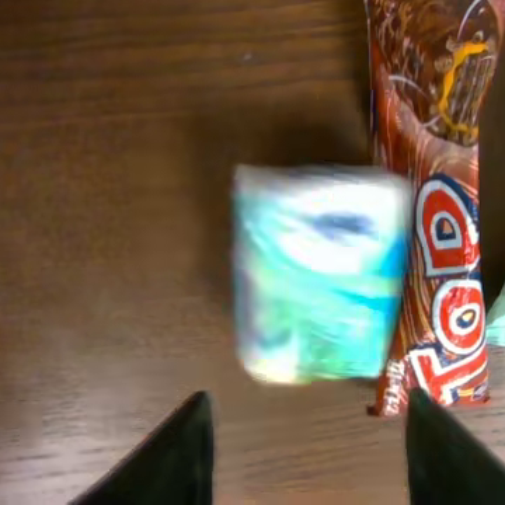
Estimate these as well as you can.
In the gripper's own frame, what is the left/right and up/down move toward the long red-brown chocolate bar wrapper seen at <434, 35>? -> right by 0.035 m, then up by 0.071 m
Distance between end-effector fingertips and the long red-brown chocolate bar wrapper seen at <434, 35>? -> 0.107 m
